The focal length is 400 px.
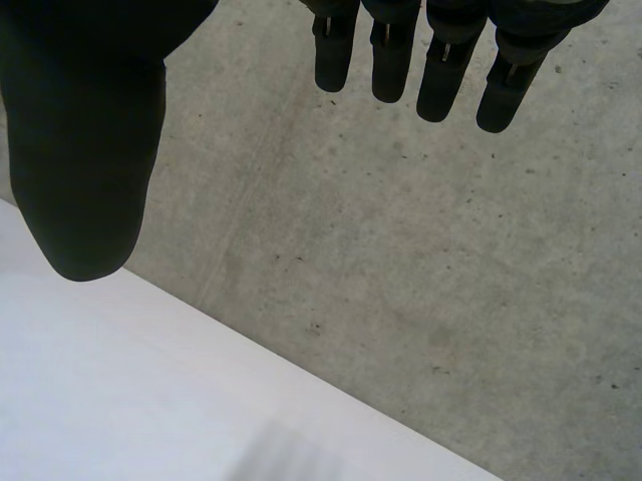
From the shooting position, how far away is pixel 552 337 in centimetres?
59.0

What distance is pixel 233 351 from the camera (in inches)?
24.50

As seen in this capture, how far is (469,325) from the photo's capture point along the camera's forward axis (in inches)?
24.22

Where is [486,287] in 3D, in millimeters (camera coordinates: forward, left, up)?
(608, -260, -77)

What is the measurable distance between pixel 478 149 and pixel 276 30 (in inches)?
15.30

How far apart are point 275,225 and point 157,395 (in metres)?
0.33

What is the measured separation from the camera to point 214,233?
0.70 m

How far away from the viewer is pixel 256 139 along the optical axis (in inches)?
26.75

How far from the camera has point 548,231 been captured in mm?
587

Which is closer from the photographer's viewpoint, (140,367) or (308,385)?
(140,367)

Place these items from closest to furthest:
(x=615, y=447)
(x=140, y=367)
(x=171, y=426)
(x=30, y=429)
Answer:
(x=30, y=429)
(x=171, y=426)
(x=140, y=367)
(x=615, y=447)

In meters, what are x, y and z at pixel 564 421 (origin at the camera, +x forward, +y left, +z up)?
(0.590, -0.372, -0.278)

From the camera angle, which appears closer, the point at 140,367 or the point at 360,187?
the point at 140,367

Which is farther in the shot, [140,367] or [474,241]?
[474,241]

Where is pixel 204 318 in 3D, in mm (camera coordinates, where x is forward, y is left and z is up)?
(689, 198, -141)

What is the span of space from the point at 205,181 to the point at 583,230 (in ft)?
2.00

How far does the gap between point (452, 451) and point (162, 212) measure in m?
0.64

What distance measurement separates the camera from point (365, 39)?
2.079 ft

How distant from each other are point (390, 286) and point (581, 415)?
1.111 feet

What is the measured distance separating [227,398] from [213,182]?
1.213ft

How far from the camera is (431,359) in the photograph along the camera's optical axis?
62.9cm

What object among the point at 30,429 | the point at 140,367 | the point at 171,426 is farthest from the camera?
the point at 140,367

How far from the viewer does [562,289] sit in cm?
58.5
